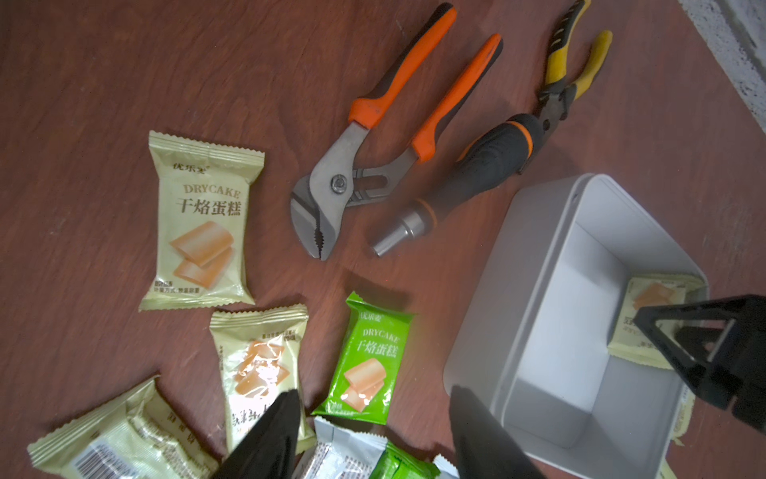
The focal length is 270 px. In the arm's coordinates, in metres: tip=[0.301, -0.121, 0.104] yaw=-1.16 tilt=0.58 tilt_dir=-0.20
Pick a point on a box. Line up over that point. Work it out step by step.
Box: pixel (586, 408)
Going straight down, the gripper lands at: (330, 324)
Gap right in the image ≈ 0.251 m
Gap up in the image ≈ -0.103 m
Image right, in the arm's axes = (cos(yaw), sin(yaw)) = (cos(-1.16), sin(-1.16)) = (0.399, -0.917)
Image up, in the arm's axes = (-sin(yaw), cos(yaw)) = (0.917, 0.399)
Move = gap right × image right + gap up × image up = 0.251 × (0.399, -0.917) + (-0.103) × (0.917, 0.399) = (0.006, -0.271) m
Target = tip + move = (0.301, -0.121) + (0.006, -0.271) = (0.307, -0.392) m
Length of the move = √(0.006² + (-0.271)²) = 0.271 m
Already lined up (within 0.02 m)? 0.271 ≥ 0.02, so no
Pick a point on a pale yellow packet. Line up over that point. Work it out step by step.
Pale yellow packet: pixel (208, 175)
Going straight down, the gripper lands at: (330, 324)
Gap right in the image ≈ -0.067 m
Gap up in the image ≈ 0.085 m
Image right, in the arm's axes = (cos(yaw), sin(yaw)) = (cos(-1.16), sin(-1.16)) = (0.399, -0.917)
Image up, in the arm's axes = (-sin(yaw), cos(yaw)) = (0.917, 0.399)
Move = gap right × image right + gap up × image up = -0.067 × (0.399, -0.917) + 0.085 × (0.917, 0.399) = (0.051, 0.095) m
Target = tip + move = (0.301, -0.121) + (0.051, 0.095) = (0.352, -0.026) m
Length of the move = √(0.051² + 0.095²) = 0.108 m
Already lined up (within 0.02 m)? 0.108 ≥ 0.02, so no
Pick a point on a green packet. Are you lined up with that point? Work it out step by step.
Green packet: pixel (363, 384)
Going straight down, the gripper lands at: (330, 324)
Gap right in the image ≈ 0.018 m
Gap up in the image ≈ -0.035 m
Image right, in the arm's axes = (cos(yaw), sin(yaw)) = (cos(-1.16), sin(-1.16)) = (0.399, -0.917)
Image up, in the arm's axes = (-sin(yaw), cos(yaw)) = (0.917, 0.399)
Move = gap right × image right + gap up × image up = 0.018 × (0.399, -0.917) + (-0.035) × (0.917, 0.399) = (-0.025, -0.030) m
Target = tip + move = (0.301, -0.121) + (-0.025, -0.030) = (0.276, -0.151) m
Length of the move = √((-0.025)² + (-0.030)²) = 0.039 m
Lined up (within 0.02 m)? 0.039 ≥ 0.02, so no
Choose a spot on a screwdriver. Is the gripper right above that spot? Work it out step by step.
Screwdriver: pixel (496, 157)
Going straight down, the gripper lands at: (330, 324)
Gap right in the image ≈ 0.109 m
Gap up in the image ≈ 0.106 m
Image right, in the arm's axes = (cos(yaw), sin(yaw)) = (cos(-1.16), sin(-1.16)) = (0.399, -0.917)
Image up, in the arm's axes = (-sin(yaw), cos(yaw)) = (0.917, 0.399)
Move = gap right × image right + gap up × image up = 0.109 × (0.399, -0.917) + 0.106 × (0.917, 0.399) = (0.141, -0.058) m
Target = tip + move = (0.301, -0.121) + (0.141, -0.058) = (0.442, -0.179) m
Length of the move = √(0.141² + (-0.058)²) = 0.152 m
Lined up (within 0.02 m)? 0.152 ≥ 0.02, so no
